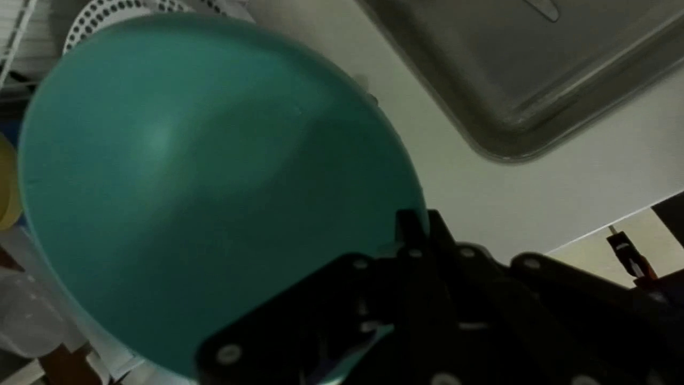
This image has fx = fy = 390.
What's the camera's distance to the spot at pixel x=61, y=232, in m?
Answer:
0.195 m
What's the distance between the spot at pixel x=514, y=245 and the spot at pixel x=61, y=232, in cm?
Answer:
42.5 cm
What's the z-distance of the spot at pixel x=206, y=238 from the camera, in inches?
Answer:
9.0 in
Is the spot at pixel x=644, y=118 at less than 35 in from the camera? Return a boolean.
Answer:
true
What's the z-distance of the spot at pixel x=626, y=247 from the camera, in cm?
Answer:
51.0 cm
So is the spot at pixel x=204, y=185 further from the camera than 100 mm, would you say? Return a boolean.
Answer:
true
